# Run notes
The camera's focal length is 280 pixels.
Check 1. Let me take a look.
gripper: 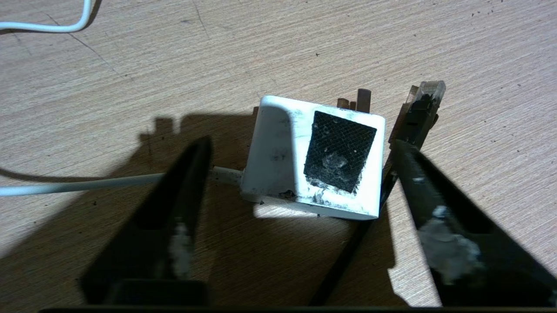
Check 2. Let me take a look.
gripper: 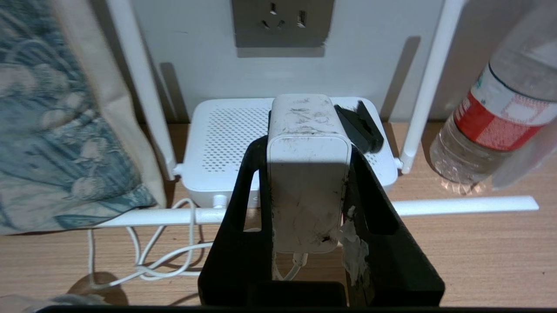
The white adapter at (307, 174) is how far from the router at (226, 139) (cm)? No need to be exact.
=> Approx. 21 cm.
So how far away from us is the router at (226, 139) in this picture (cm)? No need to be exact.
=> Approx. 31 cm.
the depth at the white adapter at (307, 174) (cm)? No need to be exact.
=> Approx. 11 cm.
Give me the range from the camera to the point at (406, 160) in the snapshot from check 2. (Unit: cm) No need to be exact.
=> Approx. 29 cm.
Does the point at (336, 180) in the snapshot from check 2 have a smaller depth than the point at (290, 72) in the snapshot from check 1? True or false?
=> True.
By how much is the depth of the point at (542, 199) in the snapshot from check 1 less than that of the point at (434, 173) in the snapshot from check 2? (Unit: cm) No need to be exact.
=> 16 cm.
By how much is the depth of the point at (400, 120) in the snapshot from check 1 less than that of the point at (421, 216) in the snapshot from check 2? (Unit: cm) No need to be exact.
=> 13 cm.
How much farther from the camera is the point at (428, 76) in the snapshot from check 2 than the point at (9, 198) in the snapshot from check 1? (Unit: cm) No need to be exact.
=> 11 cm.
